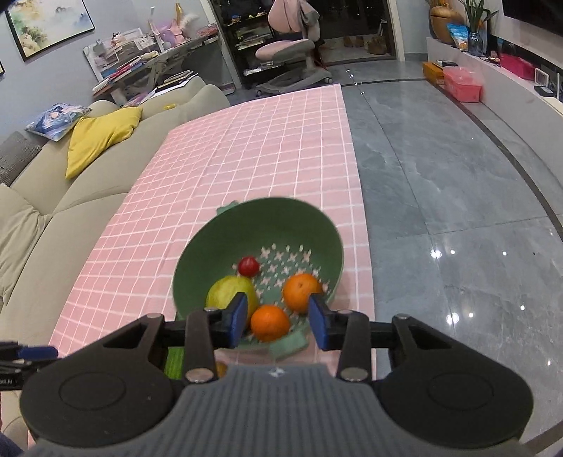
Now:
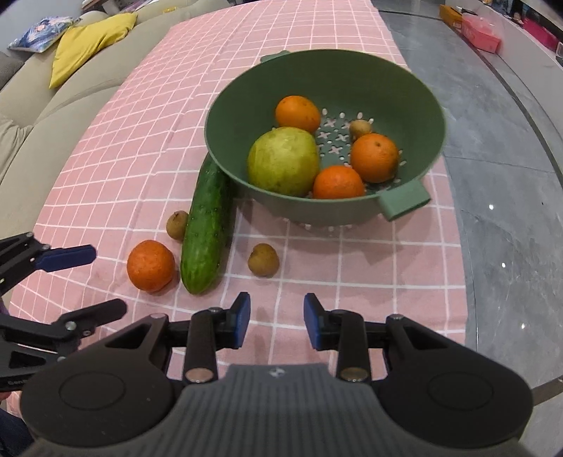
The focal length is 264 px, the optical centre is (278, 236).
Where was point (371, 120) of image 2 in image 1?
[310, 251]
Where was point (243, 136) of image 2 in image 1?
[206, 278]
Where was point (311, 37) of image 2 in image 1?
[279, 153]
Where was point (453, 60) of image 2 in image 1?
[438, 124]
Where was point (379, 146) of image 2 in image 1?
[301, 286]
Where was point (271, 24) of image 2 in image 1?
[249, 137]
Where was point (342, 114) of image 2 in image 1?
[288, 247]
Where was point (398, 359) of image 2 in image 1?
on the gripper
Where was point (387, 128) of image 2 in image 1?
[320, 260]
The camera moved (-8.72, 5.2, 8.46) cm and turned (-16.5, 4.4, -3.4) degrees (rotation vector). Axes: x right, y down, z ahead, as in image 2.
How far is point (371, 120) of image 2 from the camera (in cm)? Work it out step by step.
Match in image 1: (310, 251)
Lens distortion: too large to triangulate
Estimated depth ≈ 26.4 cm
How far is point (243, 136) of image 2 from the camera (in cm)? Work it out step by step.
Match in image 1: (206, 278)
Lens distortion: too large to triangulate
Estimated depth ≈ 25.0 cm
